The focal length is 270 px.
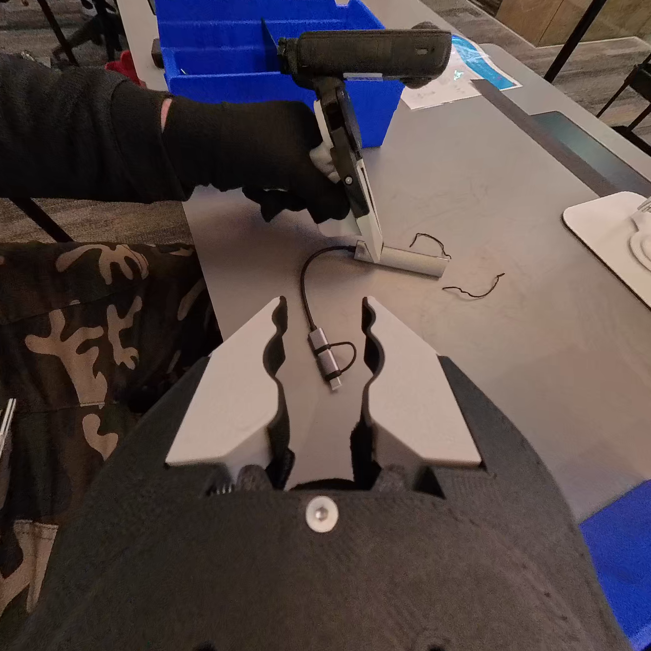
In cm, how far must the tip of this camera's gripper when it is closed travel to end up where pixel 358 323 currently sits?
13.7

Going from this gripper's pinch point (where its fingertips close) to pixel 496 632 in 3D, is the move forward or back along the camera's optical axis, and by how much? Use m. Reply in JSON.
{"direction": "back", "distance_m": 0.115}

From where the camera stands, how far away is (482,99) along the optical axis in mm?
513

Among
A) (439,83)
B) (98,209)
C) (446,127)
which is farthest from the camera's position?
(98,209)

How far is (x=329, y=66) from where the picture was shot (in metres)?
0.207

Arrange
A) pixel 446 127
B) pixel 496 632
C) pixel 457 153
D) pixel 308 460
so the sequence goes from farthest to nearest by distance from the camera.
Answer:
1. pixel 446 127
2. pixel 457 153
3. pixel 308 460
4. pixel 496 632

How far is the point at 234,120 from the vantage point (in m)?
0.220

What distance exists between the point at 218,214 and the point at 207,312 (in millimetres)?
125

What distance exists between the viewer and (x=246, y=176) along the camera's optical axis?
0.794 feet

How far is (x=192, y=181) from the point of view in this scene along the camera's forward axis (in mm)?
250

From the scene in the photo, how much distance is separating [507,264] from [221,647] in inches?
15.85

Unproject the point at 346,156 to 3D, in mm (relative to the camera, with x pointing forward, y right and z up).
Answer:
(222, 17, 138)

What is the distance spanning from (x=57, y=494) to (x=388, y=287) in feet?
1.162

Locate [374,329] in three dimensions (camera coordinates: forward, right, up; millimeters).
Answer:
(106, 19, -2)

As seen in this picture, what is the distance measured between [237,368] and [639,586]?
22.6cm

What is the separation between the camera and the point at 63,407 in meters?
0.250

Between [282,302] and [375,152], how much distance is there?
397 mm

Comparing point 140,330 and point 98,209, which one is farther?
point 98,209

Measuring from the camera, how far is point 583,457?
244 millimetres

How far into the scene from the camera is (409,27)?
65.6 cm

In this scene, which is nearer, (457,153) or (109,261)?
(109,261)

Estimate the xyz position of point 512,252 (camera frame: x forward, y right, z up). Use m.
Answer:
(0.348, 0.239, 0.094)

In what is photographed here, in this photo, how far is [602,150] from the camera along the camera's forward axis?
47.0 cm

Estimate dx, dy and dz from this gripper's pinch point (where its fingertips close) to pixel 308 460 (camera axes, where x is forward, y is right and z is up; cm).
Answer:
(7.3, -1.5, -12.6)

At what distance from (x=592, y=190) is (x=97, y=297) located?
0.695 metres

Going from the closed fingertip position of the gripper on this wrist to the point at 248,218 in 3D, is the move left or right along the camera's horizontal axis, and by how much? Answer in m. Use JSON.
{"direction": "left", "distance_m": 0.095}

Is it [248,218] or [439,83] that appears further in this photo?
[439,83]
